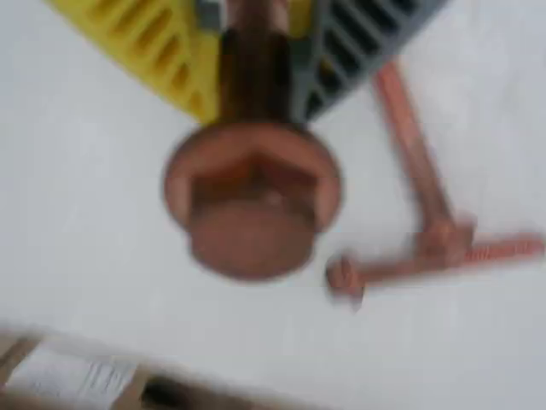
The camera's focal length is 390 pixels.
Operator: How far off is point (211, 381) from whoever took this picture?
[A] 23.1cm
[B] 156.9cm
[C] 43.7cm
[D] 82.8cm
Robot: A
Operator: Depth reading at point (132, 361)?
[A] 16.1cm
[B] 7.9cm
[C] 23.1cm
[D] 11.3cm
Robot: C
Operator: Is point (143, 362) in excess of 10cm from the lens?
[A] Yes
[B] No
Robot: A
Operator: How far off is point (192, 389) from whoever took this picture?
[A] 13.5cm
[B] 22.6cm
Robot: B
